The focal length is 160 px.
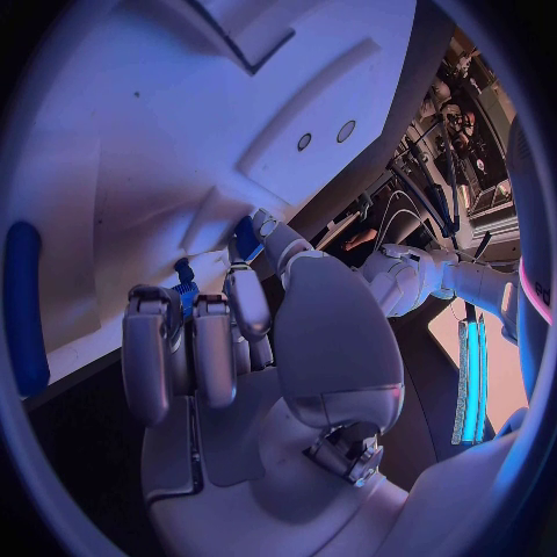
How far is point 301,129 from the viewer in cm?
8.0

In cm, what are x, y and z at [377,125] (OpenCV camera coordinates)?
(12.6, -14.8, 13.0)

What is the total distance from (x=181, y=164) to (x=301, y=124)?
0.070 metres

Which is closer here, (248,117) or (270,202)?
(248,117)

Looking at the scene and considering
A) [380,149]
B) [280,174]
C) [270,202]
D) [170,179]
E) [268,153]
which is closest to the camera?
[170,179]

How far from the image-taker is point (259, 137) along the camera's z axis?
0.078 metres

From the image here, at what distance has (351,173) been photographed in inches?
9.74

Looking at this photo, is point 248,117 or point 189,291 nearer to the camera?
point 248,117

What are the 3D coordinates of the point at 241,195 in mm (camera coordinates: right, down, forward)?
(-24, -49, 108)

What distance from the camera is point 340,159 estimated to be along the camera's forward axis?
154 mm

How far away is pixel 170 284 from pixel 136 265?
5.9 cm

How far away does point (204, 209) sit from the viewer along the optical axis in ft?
0.304

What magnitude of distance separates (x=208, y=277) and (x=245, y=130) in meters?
0.164

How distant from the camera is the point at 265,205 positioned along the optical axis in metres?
0.142

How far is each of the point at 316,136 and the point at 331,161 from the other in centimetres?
6.3

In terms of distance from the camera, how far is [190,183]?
0.240ft

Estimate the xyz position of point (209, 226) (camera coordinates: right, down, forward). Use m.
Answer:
(-0.046, -0.029, 0.104)

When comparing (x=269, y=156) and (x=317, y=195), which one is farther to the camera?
(x=317, y=195)

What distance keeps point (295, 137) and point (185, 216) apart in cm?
8.1

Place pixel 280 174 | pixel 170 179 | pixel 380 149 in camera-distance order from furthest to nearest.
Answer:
pixel 380 149 > pixel 280 174 > pixel 170 179

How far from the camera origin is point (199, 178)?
0.074 metres

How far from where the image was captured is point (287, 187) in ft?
0.431
